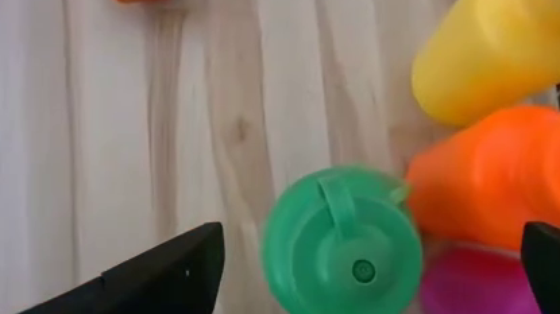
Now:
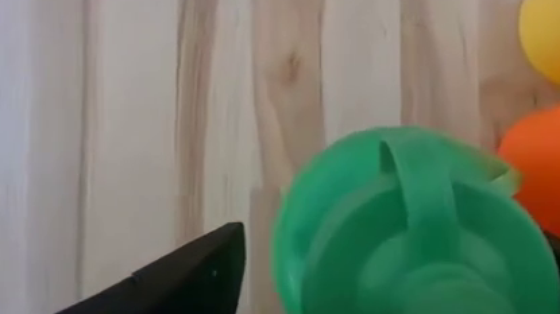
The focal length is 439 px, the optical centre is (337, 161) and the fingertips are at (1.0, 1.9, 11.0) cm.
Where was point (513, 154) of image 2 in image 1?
[413, 179]
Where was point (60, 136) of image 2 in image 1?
[52, 197]
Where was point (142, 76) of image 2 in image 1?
[120, 142]
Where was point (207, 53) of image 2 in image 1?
[172, 120]
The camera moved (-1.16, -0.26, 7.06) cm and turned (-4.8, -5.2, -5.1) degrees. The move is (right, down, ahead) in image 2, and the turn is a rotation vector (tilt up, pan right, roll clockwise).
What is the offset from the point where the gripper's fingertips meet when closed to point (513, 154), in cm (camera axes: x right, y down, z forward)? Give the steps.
In image 1: (413, 179)
Lens distortion: small
Corrected for the turn = (413, 179) rotated by (4.8, 5.2, 5.1) degrees = (454, 151)
Disparity in x = 454 - 513 = -59 px
Pixels from centre = 454 - 337 = 117 px
Depth = (focal length * move right - pixels from centre * move ahead) / disparity = (439 * (-1.16) - 117 * 7.06) / (-59) = (-509.24 - 826.02) / (-59) = -1335.26 / (-59) = 22.6 cm
Right of the camera = (x - centre x) * depth / focal length = (513 - 337) * 22.6 / 439 = 9.1 cm
Down from the camera = (y - centre y) * depth / focal length = (154 - 161) * 22.6 / 439 = -0.4 cm
From the fingertips = (right, down, depth) - fingertips = (9.1, -0.4, 22.6) - (1.0, 1.9, 11.0) = (8.1, -2.3, 11.6) cm
Between the fingers? no
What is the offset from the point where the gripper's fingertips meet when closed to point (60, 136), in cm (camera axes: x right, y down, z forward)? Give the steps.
In image 1: (52, 197)
Lens distortion: small
Corrected for the turn = (52, 197) rotated by (4.8, 5.2, 5.1) degrees = (105, 137)
Disparity in x = 105 - 60 = 45 px
Pixels from centre = 105 - 337 = -232 px
Depth = (focal length * move right - pixels from centre * move ahead) / disparity = (439 * (-1.16) - (-232) * 7.06) / 45 = (-509.24 - (-1637.92)) / 45 = 1128.68 / 45 = 25.1 cm
Right of the camera ~ -16.0 cm
Down from the camera ~ -1.4 cm
From the fingertips = (right, down, depth) - fingertips = (-16.0, -1.4, 25.1) - (1.0, 1.9, 11.0) = (-17.0, -3.3, 14.1) cm
Between the fingers? no
